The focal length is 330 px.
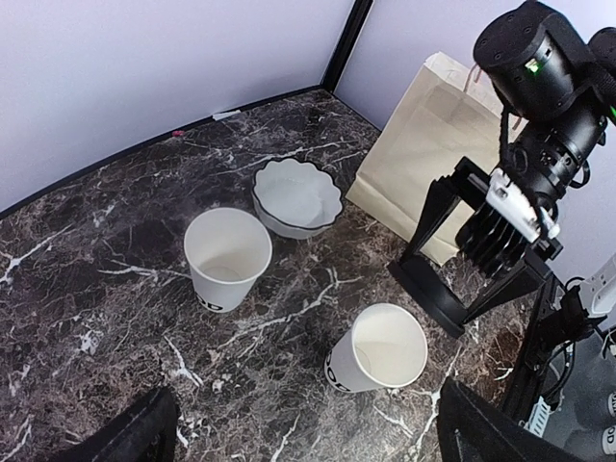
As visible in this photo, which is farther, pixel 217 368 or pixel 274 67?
pixel 274 67

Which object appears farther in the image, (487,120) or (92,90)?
(92,90)

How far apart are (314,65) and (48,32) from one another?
2.008 feet

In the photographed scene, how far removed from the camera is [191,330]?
1.190 feet

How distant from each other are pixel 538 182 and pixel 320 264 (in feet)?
1.064

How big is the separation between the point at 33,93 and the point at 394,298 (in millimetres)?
586

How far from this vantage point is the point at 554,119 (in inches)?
7.05

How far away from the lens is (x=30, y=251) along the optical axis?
34.3cm

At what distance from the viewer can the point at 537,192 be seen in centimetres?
19.0

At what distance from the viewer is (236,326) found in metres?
0.382

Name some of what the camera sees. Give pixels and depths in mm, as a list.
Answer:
- white scalloped dish (296, 197): 518 mm
- black lid (427, 289): 229 mm
- brown paper bag (423, 144): 421 mm

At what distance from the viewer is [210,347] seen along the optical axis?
0.358 meters

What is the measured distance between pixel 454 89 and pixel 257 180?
0.981 feet

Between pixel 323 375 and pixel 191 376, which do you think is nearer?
pixel 191 376

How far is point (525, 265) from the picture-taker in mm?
193

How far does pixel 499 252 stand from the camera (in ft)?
0.468

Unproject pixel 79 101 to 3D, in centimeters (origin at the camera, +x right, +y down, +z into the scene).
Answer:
(-31.5, -18.7, 37.4)

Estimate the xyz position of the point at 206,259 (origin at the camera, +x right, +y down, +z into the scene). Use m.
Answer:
(-0.110, 0.032, 0.380)
